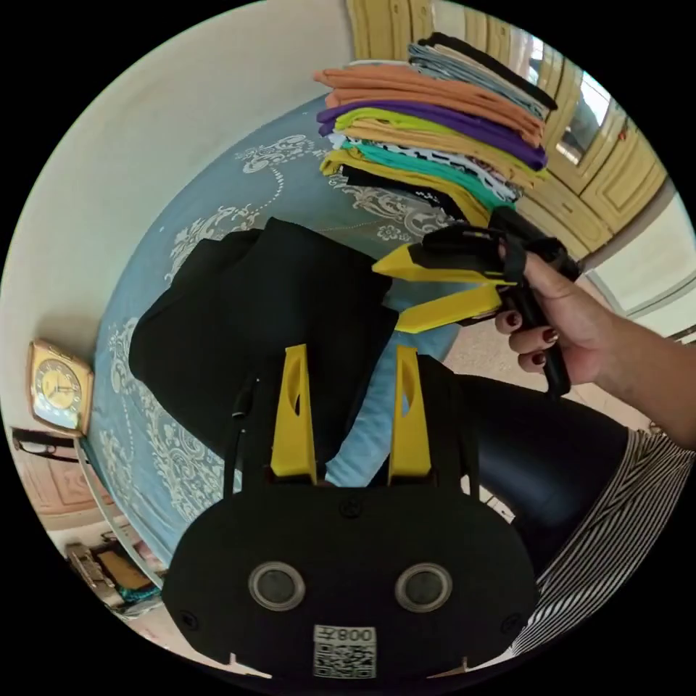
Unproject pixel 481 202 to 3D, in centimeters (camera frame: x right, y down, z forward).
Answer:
(22.5, -26.0, 24.5)

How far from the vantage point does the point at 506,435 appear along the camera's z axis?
0.636 feet

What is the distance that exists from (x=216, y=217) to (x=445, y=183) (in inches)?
20.80

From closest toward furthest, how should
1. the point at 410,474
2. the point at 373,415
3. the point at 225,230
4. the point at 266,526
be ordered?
the point at 266,526 → the point at 410,474 → the point at 373,415 → the point at 225,230

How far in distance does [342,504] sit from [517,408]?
0.270 m

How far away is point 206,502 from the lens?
0.277 meters

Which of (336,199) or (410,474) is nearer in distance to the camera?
(410,474)

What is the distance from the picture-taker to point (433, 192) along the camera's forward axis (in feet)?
0.946

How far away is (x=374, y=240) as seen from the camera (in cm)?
31.7

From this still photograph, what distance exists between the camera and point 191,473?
0.953 ft

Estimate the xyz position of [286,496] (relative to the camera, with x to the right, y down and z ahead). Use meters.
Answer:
(-0.018, 0.041, 0.048)

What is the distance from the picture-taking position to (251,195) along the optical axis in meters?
0.382

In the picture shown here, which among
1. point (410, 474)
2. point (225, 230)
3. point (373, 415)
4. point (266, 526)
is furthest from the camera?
point (225, 230)

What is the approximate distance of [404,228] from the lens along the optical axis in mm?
316

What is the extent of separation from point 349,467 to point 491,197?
1.596 ft

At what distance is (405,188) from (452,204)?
0.102 metres

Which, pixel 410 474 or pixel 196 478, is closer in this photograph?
pixel 410 474

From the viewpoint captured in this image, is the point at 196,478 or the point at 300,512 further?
the point at 196,478

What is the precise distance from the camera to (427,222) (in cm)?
31.4

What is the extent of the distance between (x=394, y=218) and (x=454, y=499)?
1.337 feet

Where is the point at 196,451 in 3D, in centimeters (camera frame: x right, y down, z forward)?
(-29.6, 18.6, 29.6)

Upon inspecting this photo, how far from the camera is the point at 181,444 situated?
0.301 m

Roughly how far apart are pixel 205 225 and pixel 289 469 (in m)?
0.607
